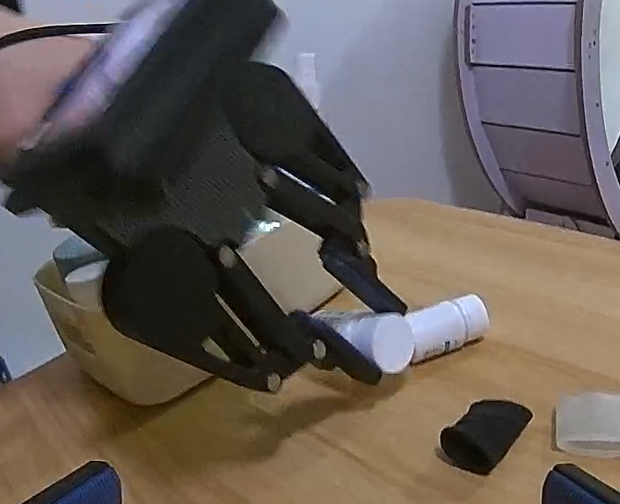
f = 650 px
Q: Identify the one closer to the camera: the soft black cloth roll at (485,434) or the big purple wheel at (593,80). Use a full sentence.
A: Between the soft black cloth roll at (485,434) and the big purple wheel at (593,80), the one closer to the camera is the soft black cloth roll.
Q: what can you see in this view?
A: A black robot gripper, white bottles, a beige bin with items in it, a black cloth-like piece, a translucent whitish piece, a wooden table and part of a big round frame behind it.
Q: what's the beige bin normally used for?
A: It's normally used for holding and storing small items together.
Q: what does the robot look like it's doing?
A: It looks like a gripper is picking up or putting down a white bottle next to the bin.
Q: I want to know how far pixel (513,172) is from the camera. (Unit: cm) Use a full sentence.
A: Pixel (513,172) has a depth from the camera of 122.9 cm.
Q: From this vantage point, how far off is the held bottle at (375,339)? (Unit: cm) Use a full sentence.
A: The held bottle at (375,339) appears at a camera distance of 31.8 cm.
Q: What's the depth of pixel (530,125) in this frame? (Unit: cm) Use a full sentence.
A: The image puts pixel (530,125) at a depth of 110.4 cm.
